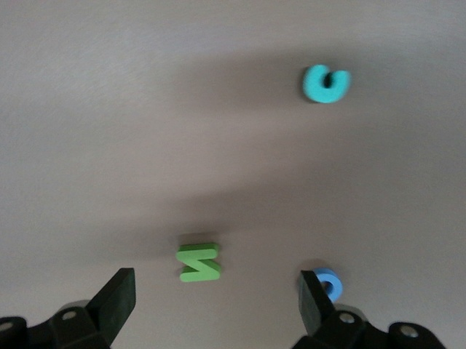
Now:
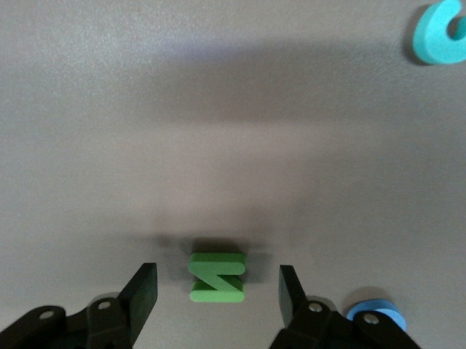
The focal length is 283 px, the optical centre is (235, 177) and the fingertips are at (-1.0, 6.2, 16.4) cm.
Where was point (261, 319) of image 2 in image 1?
[236, 291]
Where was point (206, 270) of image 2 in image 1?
[189, 256]
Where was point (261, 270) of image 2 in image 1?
[230, 253]
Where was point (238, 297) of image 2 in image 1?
[215, 275]
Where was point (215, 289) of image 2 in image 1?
[198, 271]
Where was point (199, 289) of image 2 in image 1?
[185, 272]
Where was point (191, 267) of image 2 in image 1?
[178, 256]
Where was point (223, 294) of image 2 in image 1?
[204, 274]
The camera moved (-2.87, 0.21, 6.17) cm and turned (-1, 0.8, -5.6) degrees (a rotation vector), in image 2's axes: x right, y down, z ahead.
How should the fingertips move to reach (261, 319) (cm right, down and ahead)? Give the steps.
In image 1: (236, 291)
Lens distortion: small
Corrected for the turn = (236, 291) rotated by (1, -0.8, 5.6) degrees = (221, 285)
Parallax in x = 221 − 261 = -40 px
Pixels from centre = 221 − 235 = -14 px
Depth = (focal length × move right − pixels from centre × move ahead) ÷ parallax = (283 × (-2.87) − (-14) × 6.17) ÷ (-40) = (-812.21 − (-86.38)) ÷ (-40) = -725.83 ÷ (-40) = 18.1 cm
Right of the camera = (x − centre x) × depth ÷ focal length = (261 − 235) × 18.1 ÷ 283 = 1.7 cm
Down from the camera = (y − centre y) × depth ÷ focal length = (319 − 177) × 18.1 ÷ 283 = 9.1 cm
From the fingertips = (right, down, depth) − fingertips = (1.7, 9.1, 18.1) − (-1.0, 6.2, 16.4) = (2.7, 2.9, 1.7) cm
Between the fingers? no
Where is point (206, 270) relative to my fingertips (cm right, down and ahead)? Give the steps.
In image 1: (189, 256)
Lens distortion: small
Corrected for the turn = (189, 256) rotated by (1, -0.8, 5.6) degrees = (178, 246)
Parallax in x = 178 − 206 = -28 px
Pixels from centre = 178 − 235 = -57 px
Depth = (focal length × move right − pixels from centre × move ahead) ÷ parallax = (283 × (-2.87) − (-57) × 6.17) ÷ (-28) = (-812.21 − (-351.69)) ÷ (-28) = -460.52 ÷ (-28) = 16.4 cm
Right of the camera = (x − centre x) × depth ÷ focal length = (206 − 235) × 16.4 ÷ 283 = -1.7 cm
Down from the camera = (y − centre y) × depth ÷ focal length = (270 − 177) × 16.4 ÷ 283 = 5.4 cm
From the fingertips = (right, down, depth) − fingertips = (-1.7, 5.4, 16.4) − (-1.0, 6.2, 16.4) = (-0.7, -0.8, 0.0) cm
Between the fingers? yes
